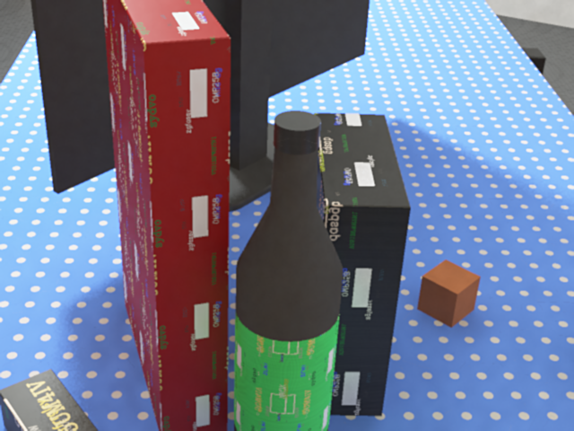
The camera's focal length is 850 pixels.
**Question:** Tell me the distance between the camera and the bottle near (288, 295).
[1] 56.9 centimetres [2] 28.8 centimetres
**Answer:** 1

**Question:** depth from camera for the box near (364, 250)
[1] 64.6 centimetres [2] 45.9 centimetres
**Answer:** 1

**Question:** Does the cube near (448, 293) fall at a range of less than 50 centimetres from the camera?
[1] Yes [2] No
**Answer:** 2

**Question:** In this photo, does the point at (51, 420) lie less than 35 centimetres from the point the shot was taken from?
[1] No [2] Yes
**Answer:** 1

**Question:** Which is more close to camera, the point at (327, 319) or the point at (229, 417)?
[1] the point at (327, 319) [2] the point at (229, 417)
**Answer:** 1

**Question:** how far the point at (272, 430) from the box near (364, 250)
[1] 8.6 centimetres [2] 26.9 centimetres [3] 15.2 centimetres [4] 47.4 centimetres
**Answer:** 3

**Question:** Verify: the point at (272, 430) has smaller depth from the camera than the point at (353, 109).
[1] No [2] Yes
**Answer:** 2

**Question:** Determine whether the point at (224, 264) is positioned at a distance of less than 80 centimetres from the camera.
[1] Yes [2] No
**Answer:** 1

